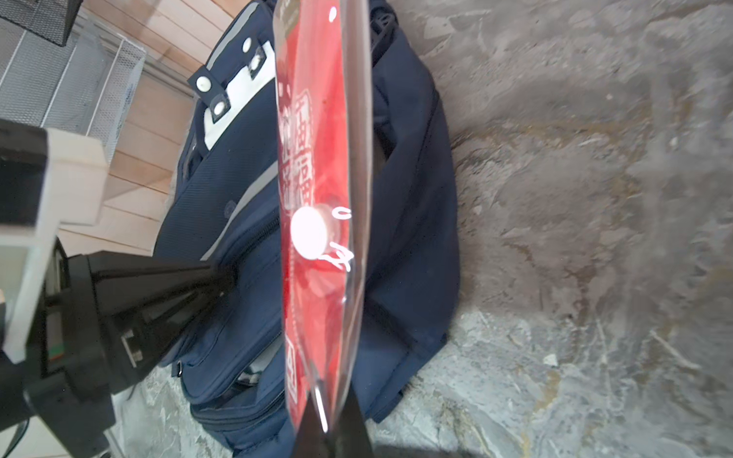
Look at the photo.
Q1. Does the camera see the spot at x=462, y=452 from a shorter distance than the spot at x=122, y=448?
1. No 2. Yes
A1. 2

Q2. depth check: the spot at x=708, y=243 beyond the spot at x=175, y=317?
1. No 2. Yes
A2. 1

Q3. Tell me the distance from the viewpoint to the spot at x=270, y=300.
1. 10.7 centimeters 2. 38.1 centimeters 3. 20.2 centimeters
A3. 3

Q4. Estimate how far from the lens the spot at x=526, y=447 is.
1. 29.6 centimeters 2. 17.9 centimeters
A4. 2

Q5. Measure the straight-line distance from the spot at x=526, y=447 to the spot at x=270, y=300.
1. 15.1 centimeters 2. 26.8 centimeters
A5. 1

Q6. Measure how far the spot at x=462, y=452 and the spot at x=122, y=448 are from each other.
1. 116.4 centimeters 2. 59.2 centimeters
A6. 2

